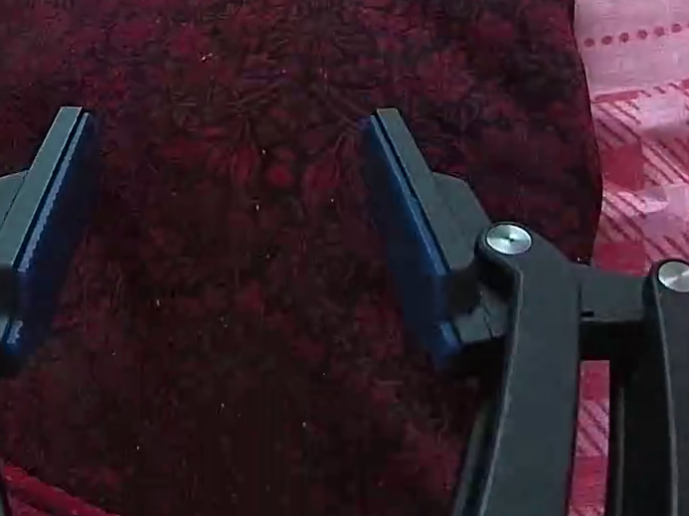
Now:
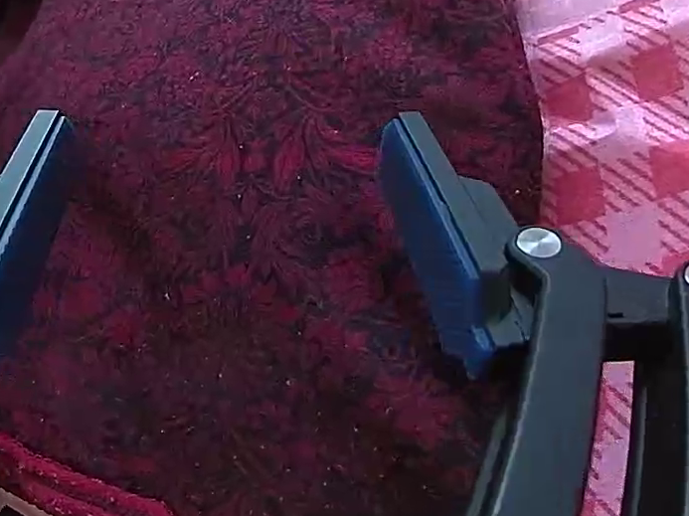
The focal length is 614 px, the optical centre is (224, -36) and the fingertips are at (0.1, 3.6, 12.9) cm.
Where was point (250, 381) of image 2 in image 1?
[253, 411]
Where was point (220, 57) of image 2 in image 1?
[240, 42]
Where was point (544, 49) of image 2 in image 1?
[602, 108]
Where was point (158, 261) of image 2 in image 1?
[148, 261]
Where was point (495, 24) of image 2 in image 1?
[571, 78]
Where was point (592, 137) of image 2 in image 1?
[641, 209]
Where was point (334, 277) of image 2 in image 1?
[364, 319]
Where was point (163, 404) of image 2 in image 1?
[141, 416]
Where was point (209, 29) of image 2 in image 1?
[227, 7]
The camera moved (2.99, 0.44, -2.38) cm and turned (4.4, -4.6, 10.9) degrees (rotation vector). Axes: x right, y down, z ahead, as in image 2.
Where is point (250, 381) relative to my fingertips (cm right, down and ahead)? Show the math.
Match in image 1: (253, 411)
Lens distortion: too large to triangulate
Depth ≈ 13.0 cm
Right of the camera ≈ 0.6 cm
Down from the camera ≈ 10.6 cm
From the fingertips = (right, down, depth) - fingertips = (0.6, 10.6, 13.0) - (0.1, 3.6, 12.9) = (0.5, 7.0, 0.1) cm
Between the fingers? no
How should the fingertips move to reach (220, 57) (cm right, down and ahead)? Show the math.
Match in image 1: (240, 42)
Lens distortion: small
With the camera's turn undone = (240, 42) rotated by (-4.4, 4.6, -10.9) degrees = (309, 82)
Disparity in x = 309 - 220 = 89 px
Pixels from centre = 309 - 224 = 85 px
Depth = (focal length × move right - pixels from centre × move ahead) / disparity = (614 × 2.99 - 85 × (-2.38)) / 89 = (1835.86 - (-202.3)) / 89 = 2038.16 / 89 = 22.9 cm
Right of the camera = (x - centre x) × depth / focal length = (220 - 224) × 22.9 / 614 = -0.1 cm
Down from the camera = (y - centre y) × depth / focal length = (57 - (-36)) × 22.9 / 614 = 3.5 cm
From the fingertips = (right, down, depth) - fingertips = (-0.1, 3.5, 22.9) - (0.1, 3.6, 12.9) = (-0.2, -0.1, 10.0) cm
Between the fingers? no
